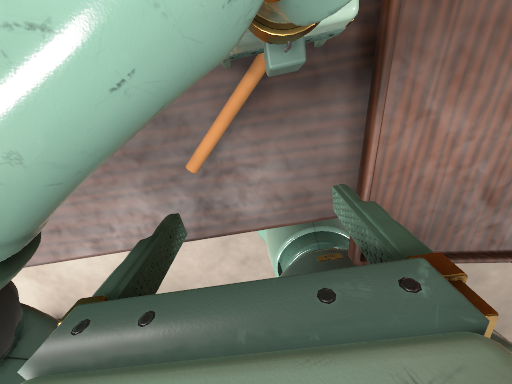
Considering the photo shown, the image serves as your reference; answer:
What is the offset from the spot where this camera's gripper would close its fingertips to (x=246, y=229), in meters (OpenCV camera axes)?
(-0.017, 0.052, 0.216)

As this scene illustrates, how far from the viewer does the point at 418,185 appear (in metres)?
0.321

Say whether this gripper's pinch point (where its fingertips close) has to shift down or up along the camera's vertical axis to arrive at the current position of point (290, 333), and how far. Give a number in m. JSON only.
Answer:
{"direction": "down", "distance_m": 0.018}

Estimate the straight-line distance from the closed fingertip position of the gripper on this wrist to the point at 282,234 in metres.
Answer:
0.597

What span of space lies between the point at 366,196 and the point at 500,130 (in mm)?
202

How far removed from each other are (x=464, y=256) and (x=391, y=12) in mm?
388

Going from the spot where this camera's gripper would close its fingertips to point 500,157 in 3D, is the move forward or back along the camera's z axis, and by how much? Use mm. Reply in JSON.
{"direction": "forward", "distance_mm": 152}

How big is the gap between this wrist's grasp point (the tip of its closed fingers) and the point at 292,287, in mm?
95

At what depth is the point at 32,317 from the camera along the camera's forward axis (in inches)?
6.03

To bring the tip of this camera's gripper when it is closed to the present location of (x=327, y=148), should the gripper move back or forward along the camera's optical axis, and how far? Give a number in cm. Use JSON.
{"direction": "forward", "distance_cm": 16.4}

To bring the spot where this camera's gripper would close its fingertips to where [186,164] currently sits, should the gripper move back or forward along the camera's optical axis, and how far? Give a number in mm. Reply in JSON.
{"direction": "forward", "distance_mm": 164}

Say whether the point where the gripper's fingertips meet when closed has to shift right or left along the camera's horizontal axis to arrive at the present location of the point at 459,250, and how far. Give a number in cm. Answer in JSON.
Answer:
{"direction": "right", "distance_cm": 35.4}

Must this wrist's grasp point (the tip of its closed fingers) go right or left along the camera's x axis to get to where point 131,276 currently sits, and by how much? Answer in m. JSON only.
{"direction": "left", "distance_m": 0.058}

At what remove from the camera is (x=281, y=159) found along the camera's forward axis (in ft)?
1.061

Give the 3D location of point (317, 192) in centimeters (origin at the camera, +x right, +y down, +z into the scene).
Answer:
(10.1, 0.1, 34.1)

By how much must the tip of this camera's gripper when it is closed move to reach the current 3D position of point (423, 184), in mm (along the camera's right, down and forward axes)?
(259, -26, 168)

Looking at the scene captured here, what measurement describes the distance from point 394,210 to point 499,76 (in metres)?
0.212

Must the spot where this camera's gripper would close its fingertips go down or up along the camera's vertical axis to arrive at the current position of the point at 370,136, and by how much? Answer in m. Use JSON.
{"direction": "up", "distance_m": 0.091}

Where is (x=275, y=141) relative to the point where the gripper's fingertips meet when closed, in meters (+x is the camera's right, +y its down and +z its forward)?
(0.030, -0.091, 0.162)

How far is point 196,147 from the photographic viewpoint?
1.048 feet
